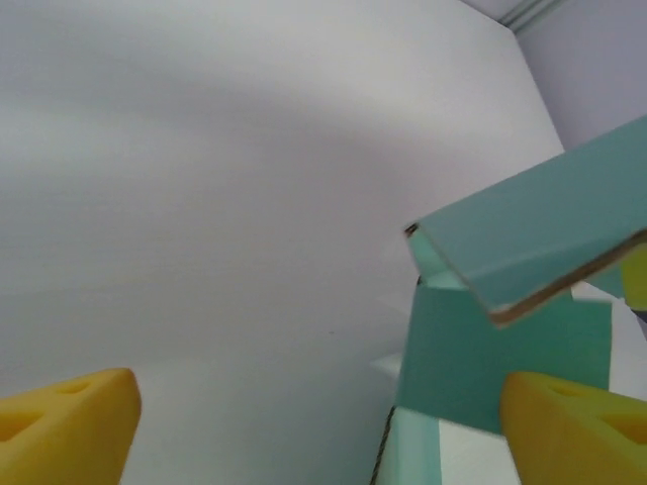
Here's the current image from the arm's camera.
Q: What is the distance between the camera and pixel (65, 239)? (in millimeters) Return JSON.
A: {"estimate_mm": 174}
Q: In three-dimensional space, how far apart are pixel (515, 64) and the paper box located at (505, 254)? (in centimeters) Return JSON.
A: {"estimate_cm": 69.1}
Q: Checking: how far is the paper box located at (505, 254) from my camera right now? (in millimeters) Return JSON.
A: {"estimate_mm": 84}
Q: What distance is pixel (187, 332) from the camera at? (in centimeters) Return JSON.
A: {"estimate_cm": 19.3}
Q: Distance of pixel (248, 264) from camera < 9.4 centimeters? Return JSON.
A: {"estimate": false}
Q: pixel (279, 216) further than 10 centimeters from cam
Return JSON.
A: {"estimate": true}
